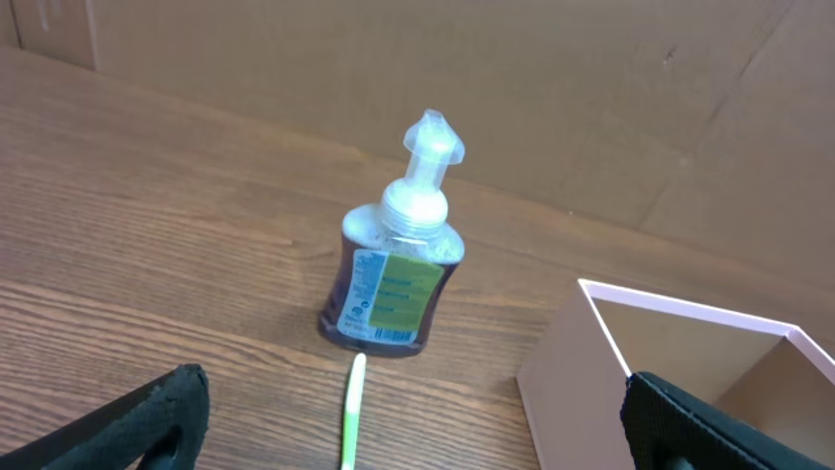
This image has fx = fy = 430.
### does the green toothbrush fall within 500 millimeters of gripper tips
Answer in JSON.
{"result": true}

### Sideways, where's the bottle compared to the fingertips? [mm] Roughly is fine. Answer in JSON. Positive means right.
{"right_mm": -11}

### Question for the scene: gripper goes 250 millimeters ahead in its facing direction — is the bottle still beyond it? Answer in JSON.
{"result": false}

